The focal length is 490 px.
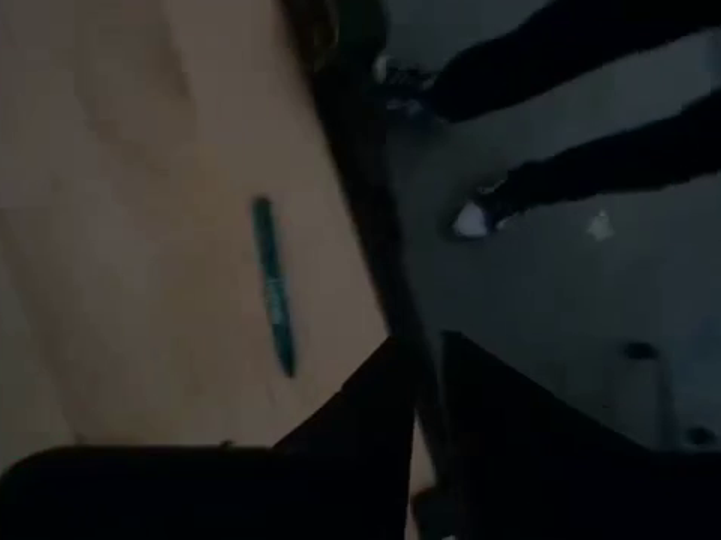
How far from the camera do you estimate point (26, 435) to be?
21.1cm

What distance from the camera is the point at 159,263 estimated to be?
0.24m

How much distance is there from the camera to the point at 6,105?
219 mm

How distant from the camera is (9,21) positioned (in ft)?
0.73

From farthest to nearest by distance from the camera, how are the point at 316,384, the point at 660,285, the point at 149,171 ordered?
1. the point at 660,285
2. the point at 316,384
3. the point at 149,171

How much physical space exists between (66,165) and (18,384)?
97 mm

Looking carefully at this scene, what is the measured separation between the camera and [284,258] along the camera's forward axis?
0.844 ft

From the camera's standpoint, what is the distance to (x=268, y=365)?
0.25 m

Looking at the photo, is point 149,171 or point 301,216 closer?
point 149,171

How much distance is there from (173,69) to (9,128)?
0.07 m

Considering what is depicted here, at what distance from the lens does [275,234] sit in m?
0.26

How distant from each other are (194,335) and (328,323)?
0.07m

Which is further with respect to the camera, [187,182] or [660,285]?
[660,285]

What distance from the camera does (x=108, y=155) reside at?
0.759 ft

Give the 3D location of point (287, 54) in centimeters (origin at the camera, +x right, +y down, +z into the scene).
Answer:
(-3.9, -11.7, 26.6)

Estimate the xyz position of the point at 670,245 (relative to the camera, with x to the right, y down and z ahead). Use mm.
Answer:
(720, -58, 1082)

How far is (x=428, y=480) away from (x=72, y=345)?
0.20 m

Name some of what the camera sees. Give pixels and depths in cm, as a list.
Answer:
- teal pen [272, 285]: 25.4 cm
